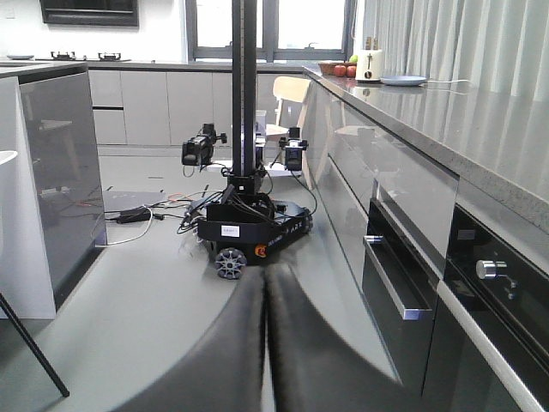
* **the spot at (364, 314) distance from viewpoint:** 5ft
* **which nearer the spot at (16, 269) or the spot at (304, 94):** the spot at (16, 269)
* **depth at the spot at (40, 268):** 5ft
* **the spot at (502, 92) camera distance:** 6ft
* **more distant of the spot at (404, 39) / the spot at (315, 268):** the spot at (404, 39)
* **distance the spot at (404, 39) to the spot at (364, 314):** 7ft
